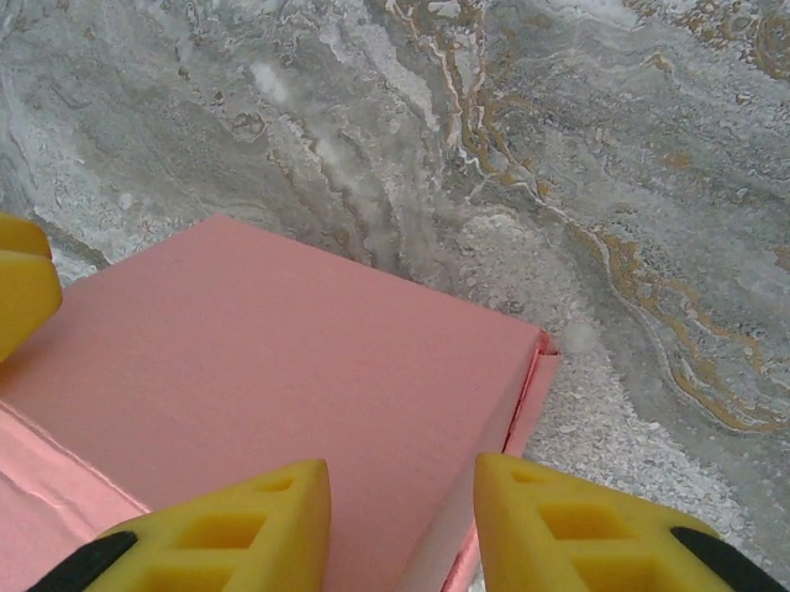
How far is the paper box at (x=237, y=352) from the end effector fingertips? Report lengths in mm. 70
